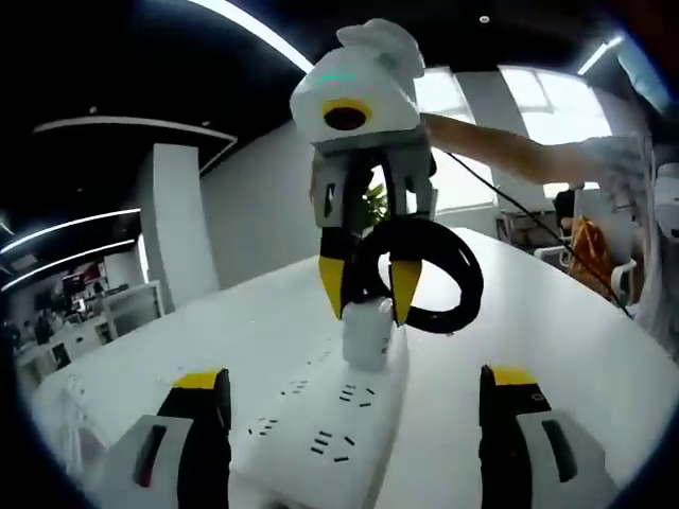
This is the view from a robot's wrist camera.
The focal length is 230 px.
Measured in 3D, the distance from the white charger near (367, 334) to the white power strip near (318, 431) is 0.08 meters.
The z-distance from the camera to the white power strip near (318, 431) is 0.11 meters.
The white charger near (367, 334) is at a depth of 0.16 meters.
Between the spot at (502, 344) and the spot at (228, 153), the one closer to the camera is the spot at (502, 344).
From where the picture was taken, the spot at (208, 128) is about 2.01 meters away.
